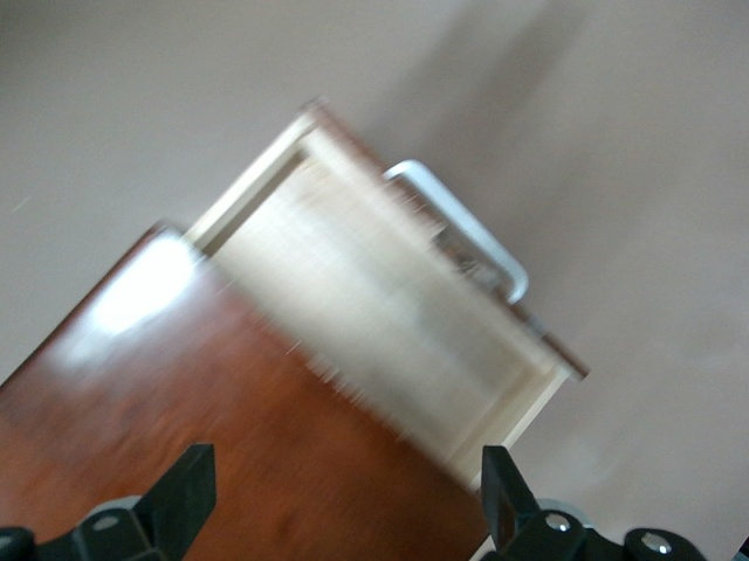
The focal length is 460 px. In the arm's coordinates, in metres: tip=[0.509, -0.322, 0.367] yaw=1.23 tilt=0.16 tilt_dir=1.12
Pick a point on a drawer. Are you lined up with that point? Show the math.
Drawer: pixel (331, 248)
Where the gripper would land: (321, 326)
Gap right in the image ≈ 0.011 m
Gap up in the image ≈ 0.070 m
Image right, in the arm's axes = (cos(yaw), sin(yaw)) = (cos(1.23), sin(1.23)) = (0.334, 0.942)
Image up, in the arm's axes = (-sin(yaw), cos(yaw)) = (-0.942, 0.334)
Move = gap right · image right + gap up · image up = 0.011 · (0.334, 0.942) + 0.070 · (-0.942, 0.334) = (-0.062, 0.034) m
Target = tip + move = (0.509, -0.322) + (-0.062, 0.034) = (0.447, -0.288) m
Length of the move = √((-0.062)² + 0.034²) = 0.071 m
Lined up (within 0.02 m)? 0.071 ≥ 0.02, so no
